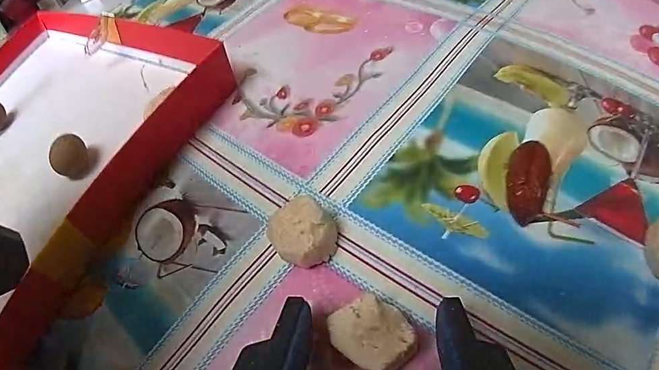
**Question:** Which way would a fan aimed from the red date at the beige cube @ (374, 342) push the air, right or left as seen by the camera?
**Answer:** left

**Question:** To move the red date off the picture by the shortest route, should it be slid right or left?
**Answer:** right

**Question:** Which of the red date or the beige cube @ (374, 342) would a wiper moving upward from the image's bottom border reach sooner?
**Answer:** the beige cube

